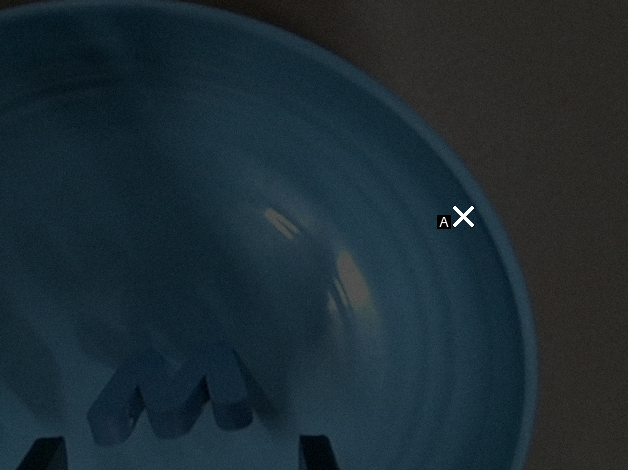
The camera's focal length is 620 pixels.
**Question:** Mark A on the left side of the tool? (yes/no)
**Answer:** no

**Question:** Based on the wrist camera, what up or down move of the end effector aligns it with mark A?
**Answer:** up by 0.066 m

